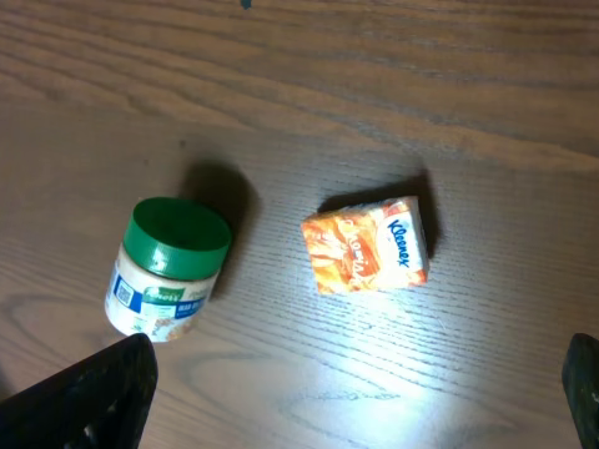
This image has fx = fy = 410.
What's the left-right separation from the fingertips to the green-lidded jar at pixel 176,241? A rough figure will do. About 11 cm left, I think.
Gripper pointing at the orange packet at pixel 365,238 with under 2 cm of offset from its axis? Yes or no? no
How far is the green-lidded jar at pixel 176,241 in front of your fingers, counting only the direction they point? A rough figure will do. About 16 cm, forward only.
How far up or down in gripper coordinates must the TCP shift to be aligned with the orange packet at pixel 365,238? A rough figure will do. Move the gripper 4 cm down.
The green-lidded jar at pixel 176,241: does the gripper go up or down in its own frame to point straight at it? It's down.
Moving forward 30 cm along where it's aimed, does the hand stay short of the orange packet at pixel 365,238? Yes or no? no
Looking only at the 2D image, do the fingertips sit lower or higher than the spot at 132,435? The fingertips are higher in the 2D image.
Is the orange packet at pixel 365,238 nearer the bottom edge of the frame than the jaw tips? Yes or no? No.
